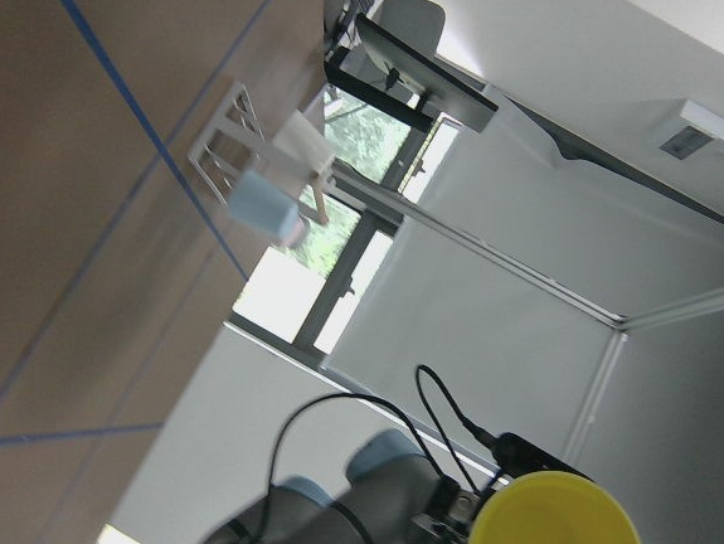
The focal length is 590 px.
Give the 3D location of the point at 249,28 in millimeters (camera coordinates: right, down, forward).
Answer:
(-150, -327, 791)

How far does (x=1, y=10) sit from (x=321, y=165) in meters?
0.488

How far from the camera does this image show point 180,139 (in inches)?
30.40

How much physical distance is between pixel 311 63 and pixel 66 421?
73.4cm

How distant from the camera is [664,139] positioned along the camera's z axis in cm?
270.9

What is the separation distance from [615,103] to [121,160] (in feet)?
8.412

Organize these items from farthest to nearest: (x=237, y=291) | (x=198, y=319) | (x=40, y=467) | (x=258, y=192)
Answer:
(x=237, y=291)
(x=198, y=319)
(x=40, y=467)
(x=258, y=192)

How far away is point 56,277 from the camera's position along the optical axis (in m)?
0.665

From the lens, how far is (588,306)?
5.079ft

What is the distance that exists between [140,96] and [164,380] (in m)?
0.788

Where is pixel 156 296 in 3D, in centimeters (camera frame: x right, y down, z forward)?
(-34.0, 4.1, 98.1)

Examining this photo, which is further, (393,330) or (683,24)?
(393,330)

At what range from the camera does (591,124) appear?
114.58 inches

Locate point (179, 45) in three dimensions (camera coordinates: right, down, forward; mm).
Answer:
(-201, -250, 653)

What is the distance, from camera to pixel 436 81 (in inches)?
45.70

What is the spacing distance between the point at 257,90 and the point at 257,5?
16.5 cm

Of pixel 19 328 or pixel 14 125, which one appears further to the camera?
pixel 19 328

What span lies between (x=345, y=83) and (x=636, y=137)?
200.5 centimetres

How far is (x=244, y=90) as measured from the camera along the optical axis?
34.01 inches

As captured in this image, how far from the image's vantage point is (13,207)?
0.537 m

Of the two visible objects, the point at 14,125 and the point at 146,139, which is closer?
the point at 14,125

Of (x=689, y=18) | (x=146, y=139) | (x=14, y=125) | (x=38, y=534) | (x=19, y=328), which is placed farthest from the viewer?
(x=689, y=18)

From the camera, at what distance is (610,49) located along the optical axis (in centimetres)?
241.8
